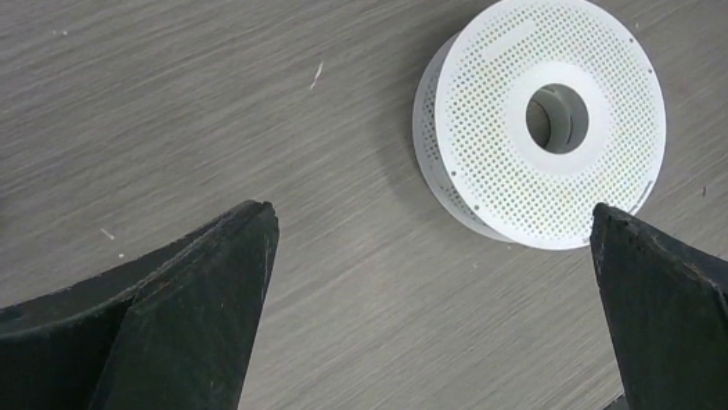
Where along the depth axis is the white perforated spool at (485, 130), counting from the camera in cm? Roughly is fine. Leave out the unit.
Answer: 40
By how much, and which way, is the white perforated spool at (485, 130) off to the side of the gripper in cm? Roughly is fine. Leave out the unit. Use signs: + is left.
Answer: -3
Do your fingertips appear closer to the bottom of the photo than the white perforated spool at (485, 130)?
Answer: yes
